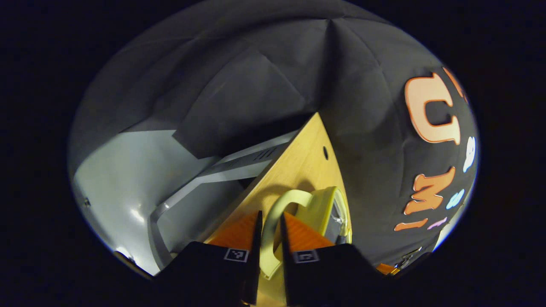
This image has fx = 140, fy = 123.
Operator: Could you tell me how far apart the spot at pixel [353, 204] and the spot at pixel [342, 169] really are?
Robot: 0.237 m
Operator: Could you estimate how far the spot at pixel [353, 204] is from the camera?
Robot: 0.594 m
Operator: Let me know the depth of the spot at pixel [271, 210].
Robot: 0.137 m
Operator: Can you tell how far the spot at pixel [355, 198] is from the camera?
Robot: 0.583 m
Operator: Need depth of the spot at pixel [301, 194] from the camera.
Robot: 0.181 m
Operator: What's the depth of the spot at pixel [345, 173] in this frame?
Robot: 0.603 m
